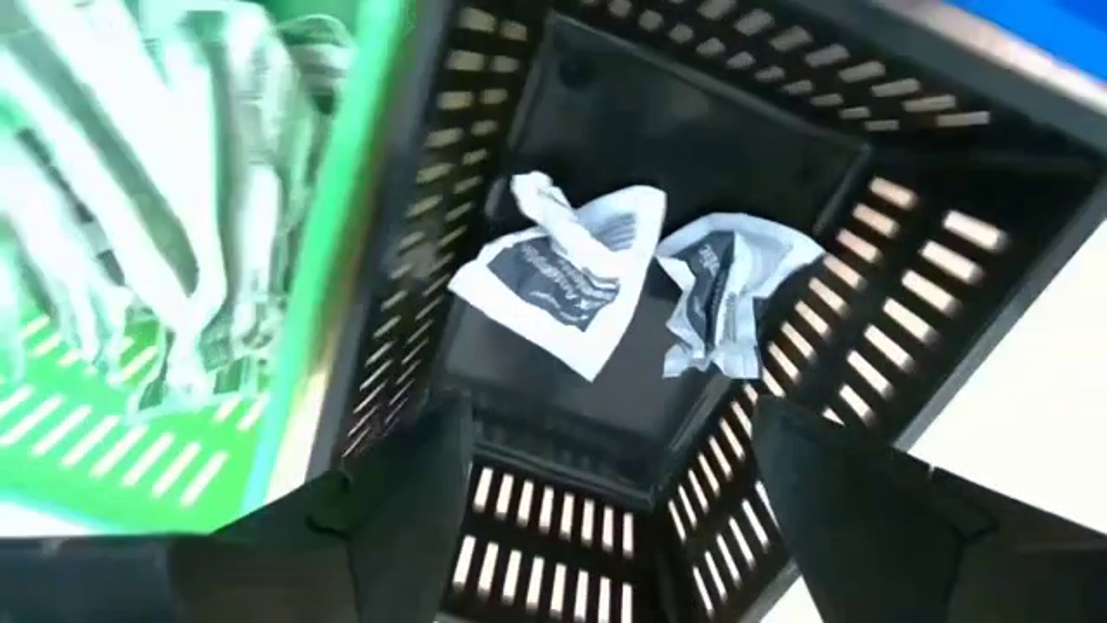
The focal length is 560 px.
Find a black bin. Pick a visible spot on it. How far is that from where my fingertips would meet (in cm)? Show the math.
Where the fingertips would meet: pixel (610, 415), depth ≈ 11.0 cm
Black bin: pixel (798, 111), depth ≈ 12.8 cm
Ahead = object depth - fingertip depth = 12.8 - 11.0 = 1.8 cm
Right of the fingertips ≈ 4.5 cm
Down from the fingertips ≈ -6.6 cm
Distance = √(ahead² + right² + down²) = √(1.8² + 4.5² + (-6.6)²) = 8.2 cm
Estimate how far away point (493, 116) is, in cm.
12.1
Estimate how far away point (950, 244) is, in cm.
10.9
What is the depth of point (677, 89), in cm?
12.8
